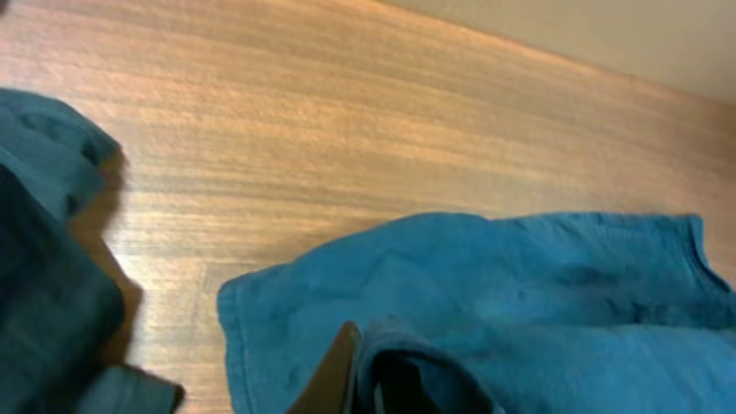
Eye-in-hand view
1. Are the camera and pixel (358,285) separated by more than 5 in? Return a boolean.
true
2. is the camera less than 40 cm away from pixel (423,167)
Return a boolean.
true
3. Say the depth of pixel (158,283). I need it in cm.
approx. 23.0 cm
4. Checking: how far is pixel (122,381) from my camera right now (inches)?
approx. 7.6 in
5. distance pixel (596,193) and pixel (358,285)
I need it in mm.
approx. 278 mm
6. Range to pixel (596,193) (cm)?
approx. 38.0 cm
